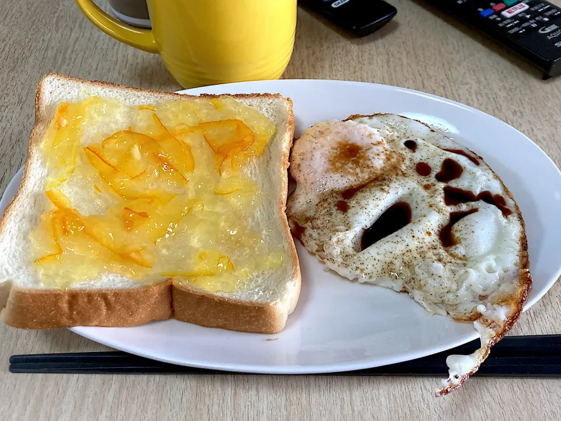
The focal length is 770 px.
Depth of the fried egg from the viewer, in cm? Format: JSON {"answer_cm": 33.3}
